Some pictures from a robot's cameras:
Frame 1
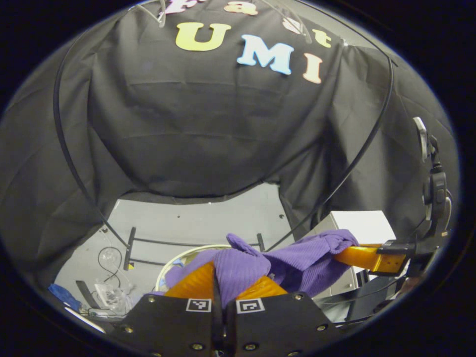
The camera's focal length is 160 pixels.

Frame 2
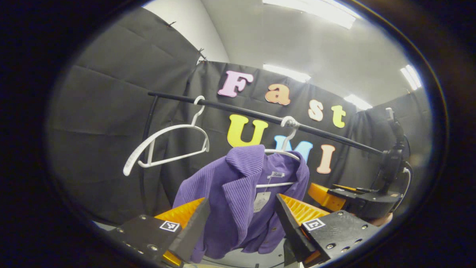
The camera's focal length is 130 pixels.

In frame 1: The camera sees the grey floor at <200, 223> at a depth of 1.088 metres.
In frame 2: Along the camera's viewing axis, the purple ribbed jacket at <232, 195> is 0.177 metres out.
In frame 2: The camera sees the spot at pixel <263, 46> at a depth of 2.176 metres.
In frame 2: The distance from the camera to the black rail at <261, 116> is 0.326 metres.
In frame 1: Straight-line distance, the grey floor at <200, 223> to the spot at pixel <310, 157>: 1.033 metres.
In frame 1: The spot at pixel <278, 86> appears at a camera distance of 0.769 metres.
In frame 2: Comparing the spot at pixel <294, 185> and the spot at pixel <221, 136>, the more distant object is the spot at pixel <221, 136>.
